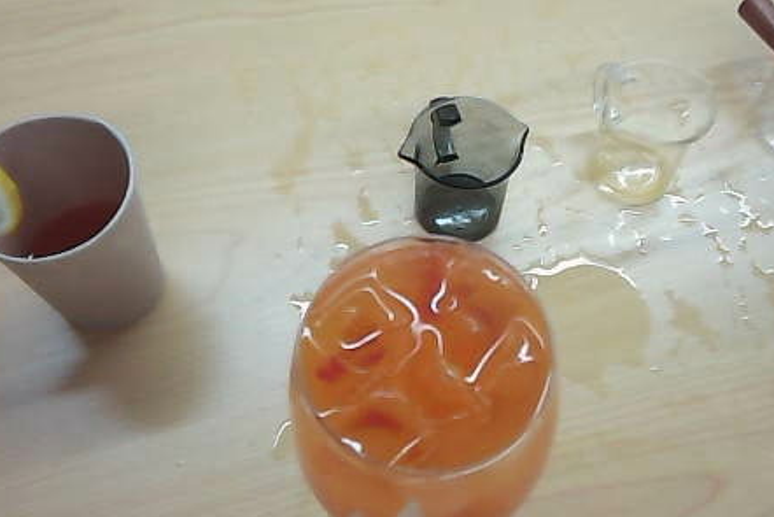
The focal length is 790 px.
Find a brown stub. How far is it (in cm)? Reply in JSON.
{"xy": [767, 21], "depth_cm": 48.3}
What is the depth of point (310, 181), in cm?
46.0
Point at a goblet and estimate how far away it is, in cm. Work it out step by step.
Location: (422, 375)
Endpoints: (400, 511), (454, 240)
Size in pixels = √((454 - 400)² + (511 - 240)²) = 276 px
Real size ≈ 7.0 cm
Distance from the camera = focal length × real size / size in pixels = 790 × 7.0 / 276 = 20.0 cm
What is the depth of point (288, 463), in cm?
37.8
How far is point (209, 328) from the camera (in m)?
0.41
